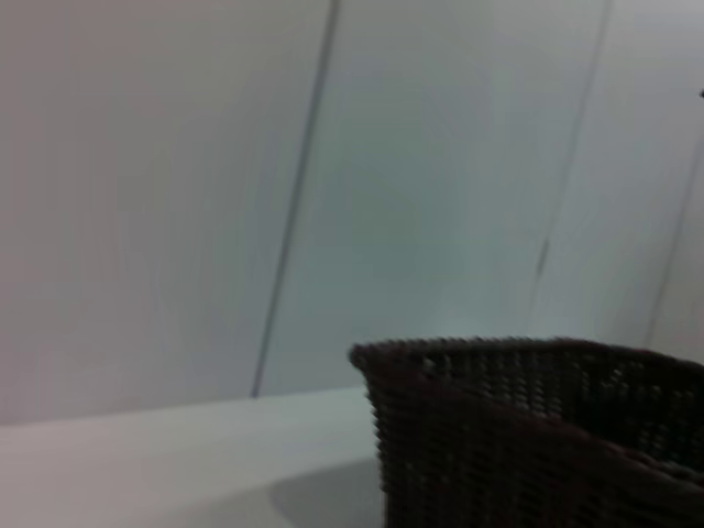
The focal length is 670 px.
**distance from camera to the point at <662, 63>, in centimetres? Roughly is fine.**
80 centimeters, roughly.

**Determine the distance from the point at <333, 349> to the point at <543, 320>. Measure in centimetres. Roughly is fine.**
Close to 33 centimeters.

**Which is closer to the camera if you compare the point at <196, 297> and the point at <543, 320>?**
That's the point at <196, 297>.

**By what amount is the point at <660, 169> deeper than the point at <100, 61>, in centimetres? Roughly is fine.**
Close to 49 centimeters.

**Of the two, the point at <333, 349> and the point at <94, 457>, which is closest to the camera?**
Pretty sure it's the point at <94, 457>.

